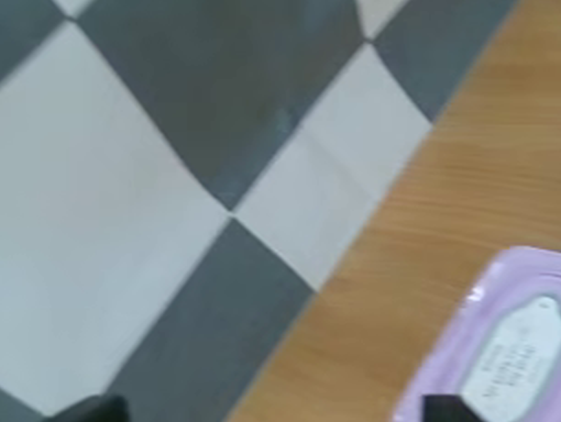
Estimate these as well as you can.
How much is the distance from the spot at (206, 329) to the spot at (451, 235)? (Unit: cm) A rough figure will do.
17
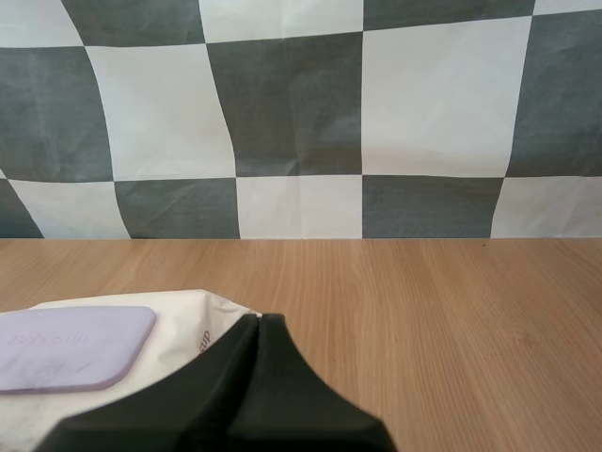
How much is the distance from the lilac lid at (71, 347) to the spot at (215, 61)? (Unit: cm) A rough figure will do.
29
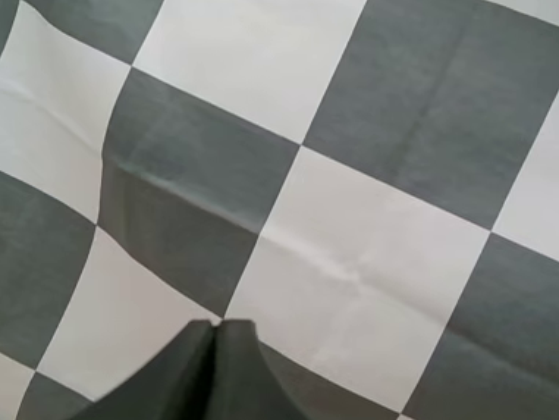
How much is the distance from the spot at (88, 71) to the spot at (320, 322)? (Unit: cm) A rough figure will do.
28
